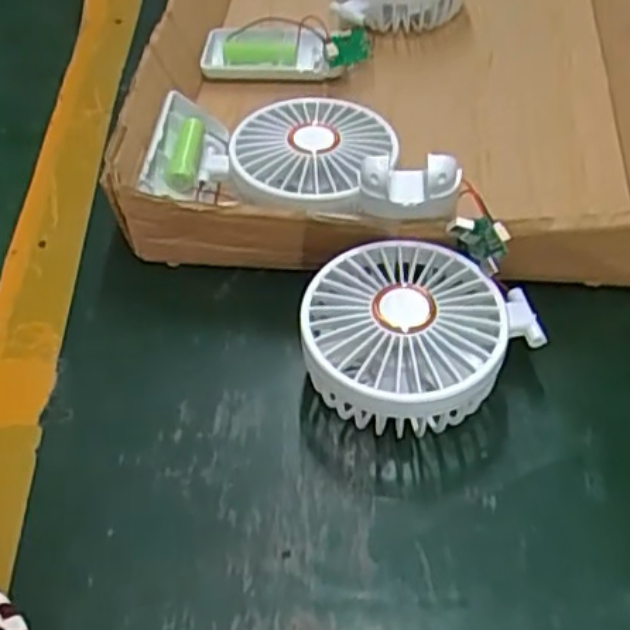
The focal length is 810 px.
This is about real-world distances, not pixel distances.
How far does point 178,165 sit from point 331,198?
9.9cm

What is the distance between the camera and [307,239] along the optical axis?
392 millimetres

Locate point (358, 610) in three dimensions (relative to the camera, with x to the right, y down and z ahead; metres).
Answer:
(0.016, 0.112, 0.311)

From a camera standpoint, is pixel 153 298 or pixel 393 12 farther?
pixel 393 12

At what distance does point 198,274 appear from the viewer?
1.401ft

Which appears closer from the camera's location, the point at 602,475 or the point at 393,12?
the point at 602,475

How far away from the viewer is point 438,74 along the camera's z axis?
52.4cm

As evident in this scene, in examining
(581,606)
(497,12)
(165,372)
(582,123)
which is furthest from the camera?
(497,12)

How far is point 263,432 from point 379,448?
5.1 cm

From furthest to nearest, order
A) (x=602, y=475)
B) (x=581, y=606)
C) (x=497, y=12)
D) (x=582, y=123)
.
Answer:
(x=497, y=12), (x=582, y=123), (x=602, y=475), (x=581, y=606)

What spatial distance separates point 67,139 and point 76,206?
0.073m

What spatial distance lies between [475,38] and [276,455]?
1.151 ft

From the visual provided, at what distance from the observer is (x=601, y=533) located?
32.4cm

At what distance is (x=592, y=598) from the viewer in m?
0.307

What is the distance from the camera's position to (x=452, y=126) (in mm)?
486

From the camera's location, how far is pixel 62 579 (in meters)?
0.322

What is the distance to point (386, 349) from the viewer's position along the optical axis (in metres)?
0.338

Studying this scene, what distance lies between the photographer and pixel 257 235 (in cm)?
39.4

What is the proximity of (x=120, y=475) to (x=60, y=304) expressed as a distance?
0.105 metres

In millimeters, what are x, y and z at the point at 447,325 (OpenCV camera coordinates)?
(56, 4, 345)

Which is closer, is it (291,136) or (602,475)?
(602,475)

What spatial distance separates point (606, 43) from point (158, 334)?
0.338 metres

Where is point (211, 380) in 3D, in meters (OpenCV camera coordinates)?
(-0.049, 0.031, 0.376)
